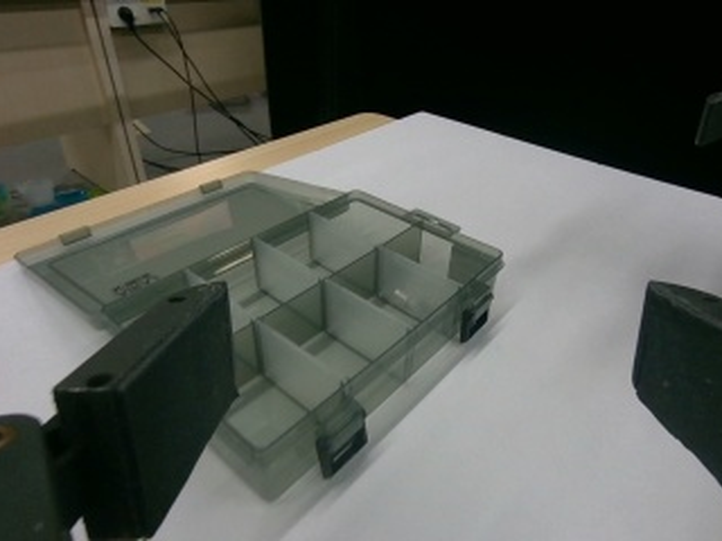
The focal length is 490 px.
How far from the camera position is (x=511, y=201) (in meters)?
0.46

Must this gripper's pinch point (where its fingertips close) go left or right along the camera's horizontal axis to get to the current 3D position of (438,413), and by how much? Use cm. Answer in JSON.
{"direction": "right", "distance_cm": 2.3}

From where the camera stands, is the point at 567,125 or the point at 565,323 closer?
the point at 565,323

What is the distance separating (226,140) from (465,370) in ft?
7.14

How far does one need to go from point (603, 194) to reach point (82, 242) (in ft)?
1.52

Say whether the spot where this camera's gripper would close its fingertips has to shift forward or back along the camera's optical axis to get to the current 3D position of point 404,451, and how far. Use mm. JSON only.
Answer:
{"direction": "forward", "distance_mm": 126}

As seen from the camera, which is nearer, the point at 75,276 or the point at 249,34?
the point at 75,276

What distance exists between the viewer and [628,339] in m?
0.30

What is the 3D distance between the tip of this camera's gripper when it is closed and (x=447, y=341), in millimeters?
189

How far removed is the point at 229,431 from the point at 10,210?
1882mm

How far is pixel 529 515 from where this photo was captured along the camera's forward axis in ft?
0.69

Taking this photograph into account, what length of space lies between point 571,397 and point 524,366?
0.03 meters

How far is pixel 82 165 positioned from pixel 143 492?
2121 mm

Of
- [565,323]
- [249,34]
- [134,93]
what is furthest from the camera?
[249,34]

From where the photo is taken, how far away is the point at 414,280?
0.30 m

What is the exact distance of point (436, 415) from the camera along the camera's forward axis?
0.26 meters

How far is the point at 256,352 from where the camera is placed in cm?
26.4

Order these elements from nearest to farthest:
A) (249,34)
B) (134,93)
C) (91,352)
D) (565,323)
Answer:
(91,352)
(565,323)
(134,93)
(249,34)

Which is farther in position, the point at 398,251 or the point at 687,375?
the point at 398,251

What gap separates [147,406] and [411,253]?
0.29 m

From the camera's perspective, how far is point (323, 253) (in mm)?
355

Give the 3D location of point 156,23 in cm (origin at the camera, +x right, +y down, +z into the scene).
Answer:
(-59.3, -72.2, 147.0)

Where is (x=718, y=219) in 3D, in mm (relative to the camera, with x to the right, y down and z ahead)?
(341, -49, 440)

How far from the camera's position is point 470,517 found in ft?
0.69

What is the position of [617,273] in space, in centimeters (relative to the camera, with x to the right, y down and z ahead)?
(19.8, 0.3, 36.4)

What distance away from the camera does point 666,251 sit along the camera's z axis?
391 millimetres

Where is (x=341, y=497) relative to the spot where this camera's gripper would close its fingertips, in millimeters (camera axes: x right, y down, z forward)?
(-26, 94, 106)
